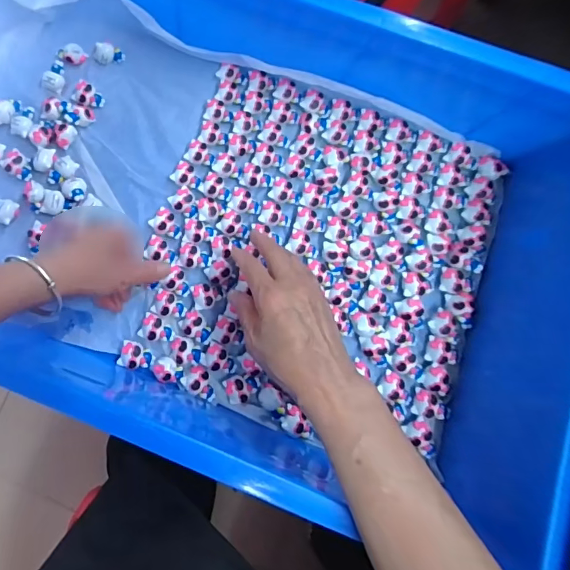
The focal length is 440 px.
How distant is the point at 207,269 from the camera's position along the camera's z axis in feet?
1.488

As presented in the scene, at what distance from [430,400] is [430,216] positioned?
18.4 cm

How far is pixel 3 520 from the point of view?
83.2 cm

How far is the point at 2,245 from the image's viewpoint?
0.409 metres

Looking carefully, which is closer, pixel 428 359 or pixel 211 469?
pixel 211 469

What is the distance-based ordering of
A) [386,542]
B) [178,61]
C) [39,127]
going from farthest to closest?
[178,61], [39,127], [386,542]

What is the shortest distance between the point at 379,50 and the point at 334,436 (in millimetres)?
457

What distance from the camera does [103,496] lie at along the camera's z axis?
17.49 inches

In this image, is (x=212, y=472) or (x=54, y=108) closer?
(x=212, y=472)

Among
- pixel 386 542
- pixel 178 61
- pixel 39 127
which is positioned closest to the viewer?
pixel 386 542

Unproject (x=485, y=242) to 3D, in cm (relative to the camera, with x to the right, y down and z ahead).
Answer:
(20.2, -5.2, 51.1)

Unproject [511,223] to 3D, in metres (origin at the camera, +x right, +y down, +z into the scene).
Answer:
(0.230, -0.073, 0.517)

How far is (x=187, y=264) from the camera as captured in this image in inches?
17.41

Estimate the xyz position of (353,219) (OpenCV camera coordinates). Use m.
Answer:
(0.068, -0.074, 0.488)

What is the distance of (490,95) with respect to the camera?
0.513 metres

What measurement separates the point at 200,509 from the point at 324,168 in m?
0.372

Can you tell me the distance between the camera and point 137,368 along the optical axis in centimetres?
43.5

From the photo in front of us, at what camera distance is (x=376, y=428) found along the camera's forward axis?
33.1cm

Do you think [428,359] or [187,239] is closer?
[187,239]

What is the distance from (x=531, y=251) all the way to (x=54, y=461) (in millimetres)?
840

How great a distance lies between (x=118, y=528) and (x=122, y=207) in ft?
1.018

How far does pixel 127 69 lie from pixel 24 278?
29.1 centimetres

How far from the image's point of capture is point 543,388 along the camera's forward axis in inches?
19.04
